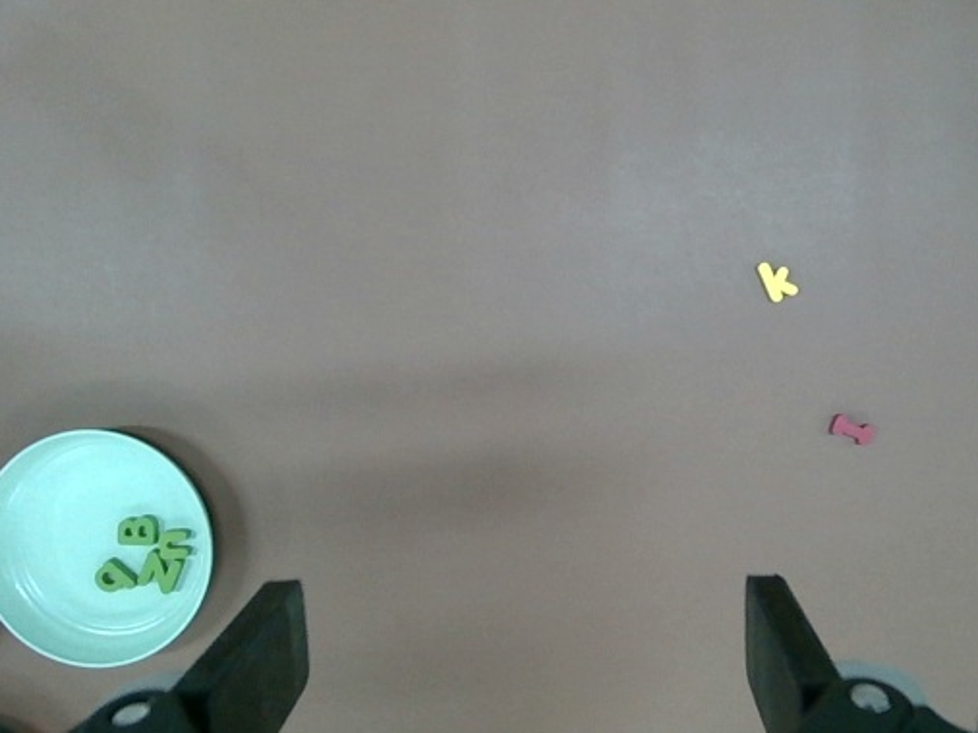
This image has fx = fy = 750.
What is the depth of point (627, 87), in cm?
60.6
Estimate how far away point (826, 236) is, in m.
0.606
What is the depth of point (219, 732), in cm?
11.4
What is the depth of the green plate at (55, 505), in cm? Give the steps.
Actual size ~ 20.1 cm
Opposite edges: (93, 430), (93, 666)
Apparent size = 666 - 430 = 236 px
Distance from the camera = focal length * actual size / apparent size = 750 * 20.1 / 236 = 63.9 cm
